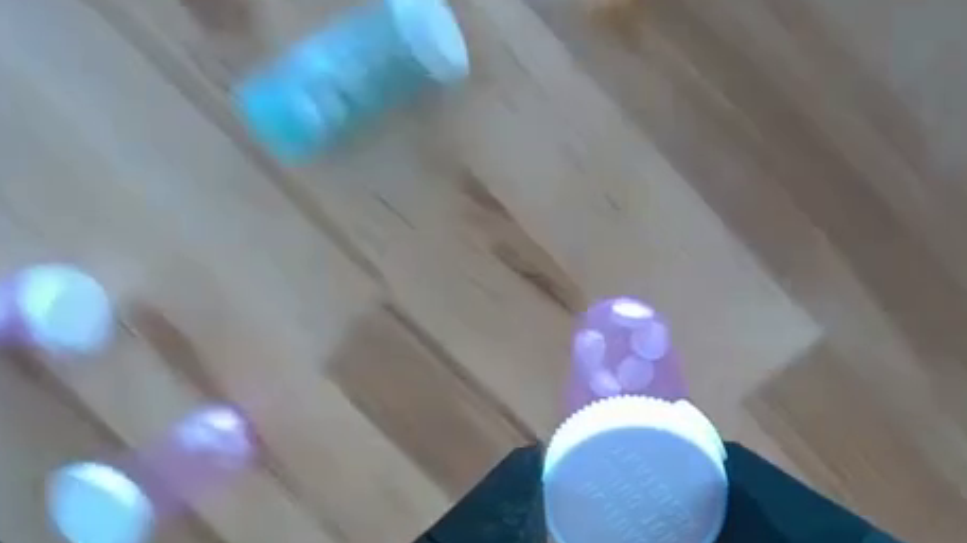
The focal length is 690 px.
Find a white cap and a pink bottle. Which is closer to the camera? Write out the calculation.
White cap: at (635, 474), depth ≈ 9.0 cm
Pink bottle: at (113, 499), depth ≈ 19.4 cm
Compare the depths: 9.0 < 19.4
Closer: white cap
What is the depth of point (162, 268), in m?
0.240
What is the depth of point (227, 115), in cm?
21.8
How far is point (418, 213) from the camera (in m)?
0.215
